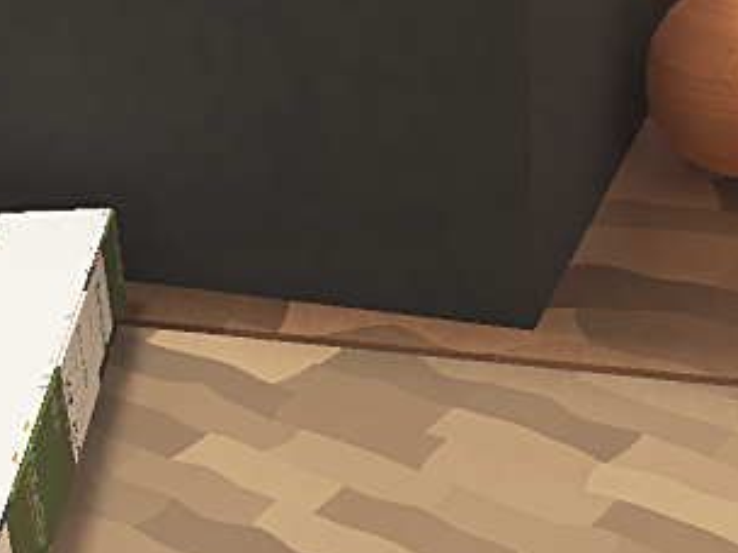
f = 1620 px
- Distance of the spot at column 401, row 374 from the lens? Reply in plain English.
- Maybe 47.3 centimetres.
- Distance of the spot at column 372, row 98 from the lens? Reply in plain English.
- Maybe 46.8 centimetres.
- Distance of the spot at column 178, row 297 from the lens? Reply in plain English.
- Maybe 51.8 centimetres.
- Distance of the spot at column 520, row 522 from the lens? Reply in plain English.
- Maybe 40.7 centimetres.
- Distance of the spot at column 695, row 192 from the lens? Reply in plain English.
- Maybe 56.5 centimetres.
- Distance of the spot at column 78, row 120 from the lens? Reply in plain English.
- Maybe 50.7 centimetres.
